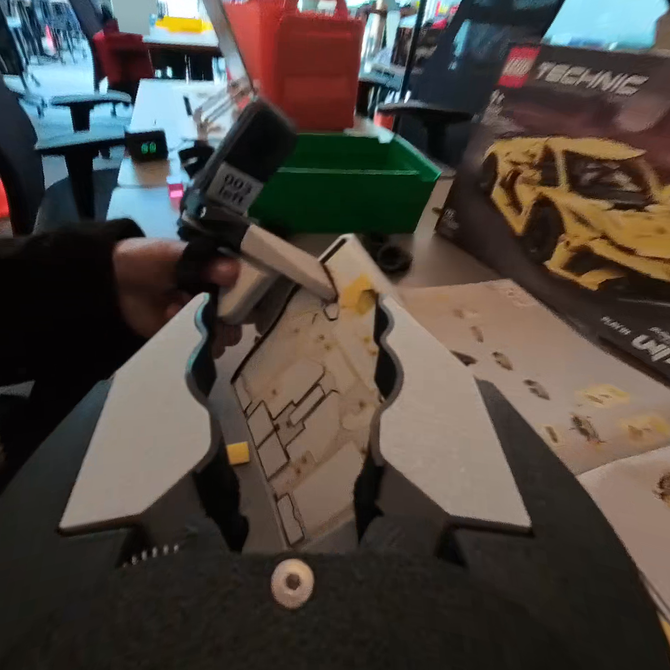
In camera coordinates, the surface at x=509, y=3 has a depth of 107.5 cm.
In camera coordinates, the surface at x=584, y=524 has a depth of 6.5 cm.
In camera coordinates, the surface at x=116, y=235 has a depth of 25.8 cm.
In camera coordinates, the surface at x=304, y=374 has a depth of 19.3 cm.
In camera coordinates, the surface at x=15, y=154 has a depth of 80.0 cm.
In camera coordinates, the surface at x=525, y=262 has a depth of 52.2 cm.
